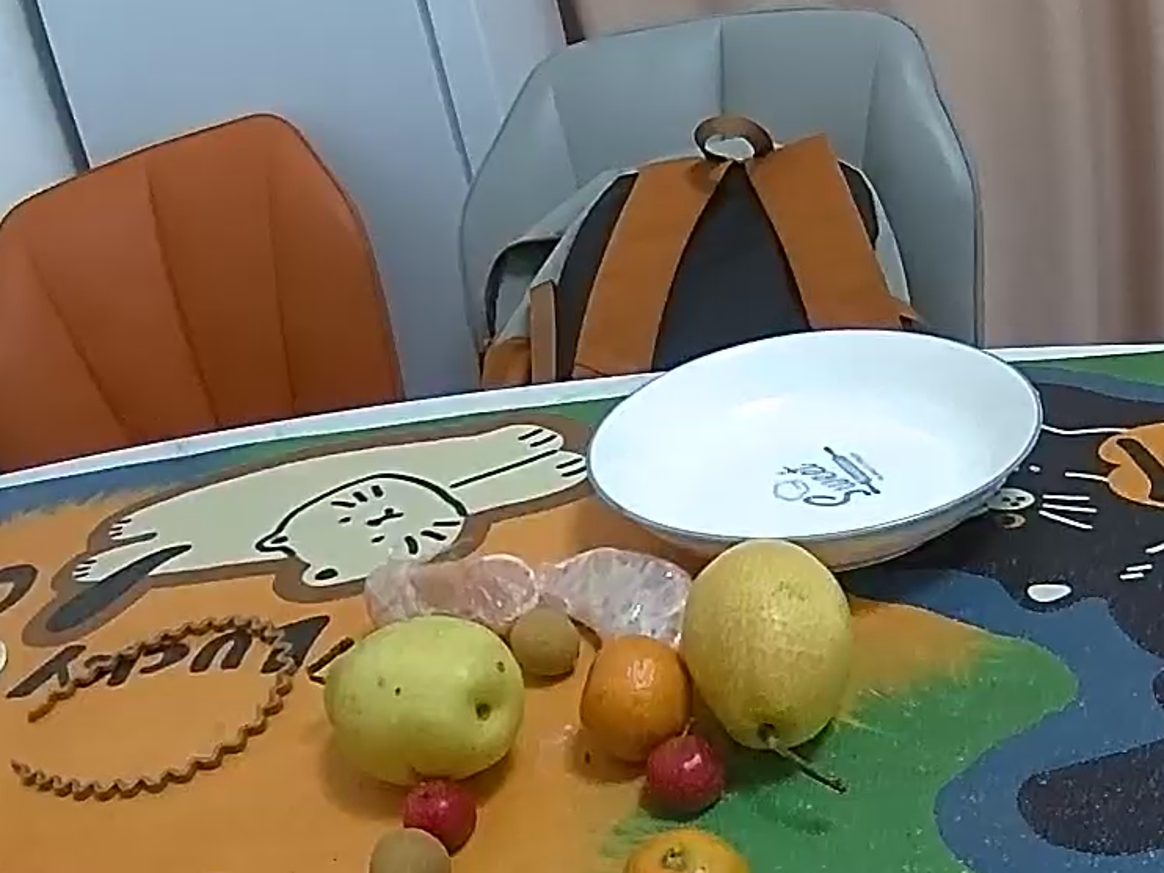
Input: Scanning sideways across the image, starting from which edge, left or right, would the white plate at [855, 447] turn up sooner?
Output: right
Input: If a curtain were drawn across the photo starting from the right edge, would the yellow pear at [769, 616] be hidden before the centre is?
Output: yes
